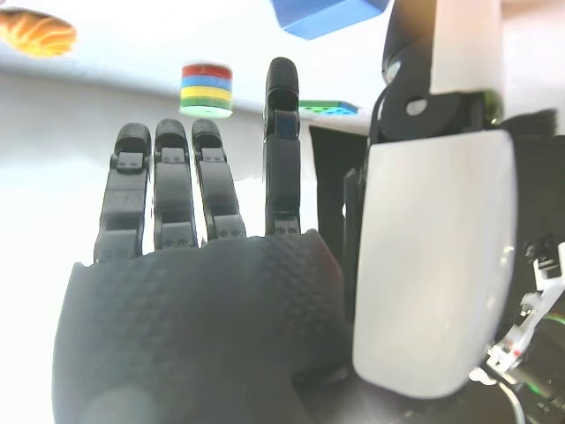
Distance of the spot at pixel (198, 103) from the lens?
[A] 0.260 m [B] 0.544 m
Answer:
A
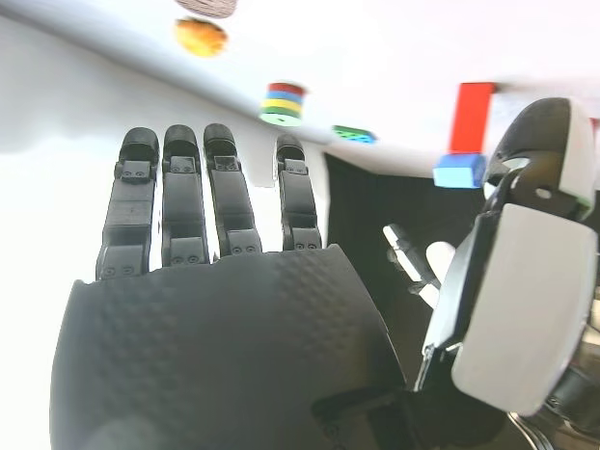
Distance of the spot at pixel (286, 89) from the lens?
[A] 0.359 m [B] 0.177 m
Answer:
A
